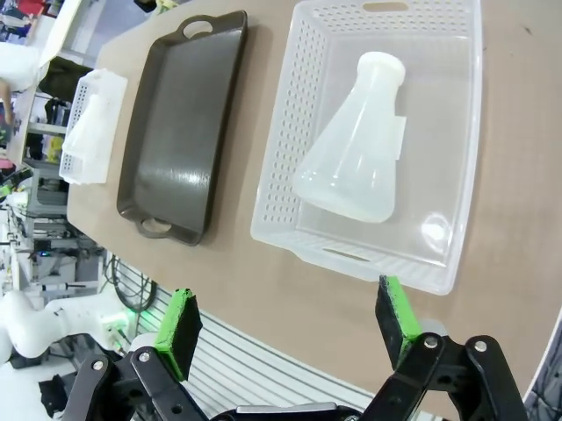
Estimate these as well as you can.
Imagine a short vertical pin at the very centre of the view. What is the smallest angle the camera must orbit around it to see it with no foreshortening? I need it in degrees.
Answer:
56°
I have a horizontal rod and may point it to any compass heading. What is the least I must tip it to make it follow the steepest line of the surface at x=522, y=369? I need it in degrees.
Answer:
0°
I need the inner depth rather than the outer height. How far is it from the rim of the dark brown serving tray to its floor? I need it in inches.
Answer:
1.1 inches
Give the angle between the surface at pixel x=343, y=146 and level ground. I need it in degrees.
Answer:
27°
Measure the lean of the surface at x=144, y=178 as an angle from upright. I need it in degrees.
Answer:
87°
